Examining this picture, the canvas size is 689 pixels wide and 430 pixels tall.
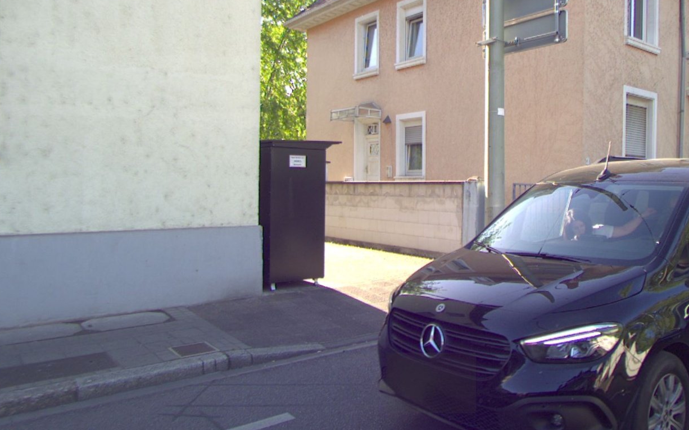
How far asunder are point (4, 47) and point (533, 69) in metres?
10.5

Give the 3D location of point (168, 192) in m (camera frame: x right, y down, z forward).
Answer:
(-2.02, -0.26, 6.71)

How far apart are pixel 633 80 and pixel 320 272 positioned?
916 cm

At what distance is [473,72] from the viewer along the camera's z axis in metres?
14.2

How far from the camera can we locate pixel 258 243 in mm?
7325

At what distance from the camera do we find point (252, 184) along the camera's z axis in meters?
7.29

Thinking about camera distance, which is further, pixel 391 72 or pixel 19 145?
pixel 391 72

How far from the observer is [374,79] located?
17.6 metres

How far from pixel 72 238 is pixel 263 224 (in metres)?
2.27

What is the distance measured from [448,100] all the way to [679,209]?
11.9 meters

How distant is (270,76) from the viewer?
30.1m

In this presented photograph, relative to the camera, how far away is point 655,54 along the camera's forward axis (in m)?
13.2

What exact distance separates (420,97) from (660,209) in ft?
38.6

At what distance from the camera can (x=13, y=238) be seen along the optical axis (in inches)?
231

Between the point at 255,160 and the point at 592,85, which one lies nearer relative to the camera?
the point at 255,160

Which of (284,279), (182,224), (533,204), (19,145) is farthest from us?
(284,279)

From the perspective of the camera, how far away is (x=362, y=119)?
60.6 feet

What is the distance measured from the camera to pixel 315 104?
20.6m

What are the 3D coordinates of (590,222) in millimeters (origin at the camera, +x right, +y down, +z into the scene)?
(2157, 66, 4708)

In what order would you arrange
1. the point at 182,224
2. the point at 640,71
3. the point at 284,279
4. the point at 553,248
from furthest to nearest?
the point at 640,71 > the point at 284,279 > the point at 182,224 > the point at 553,248

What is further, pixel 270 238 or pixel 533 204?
pixel 270 238

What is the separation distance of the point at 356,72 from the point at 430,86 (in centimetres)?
357

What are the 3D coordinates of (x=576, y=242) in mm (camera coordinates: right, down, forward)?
(1709, 201, 3968)
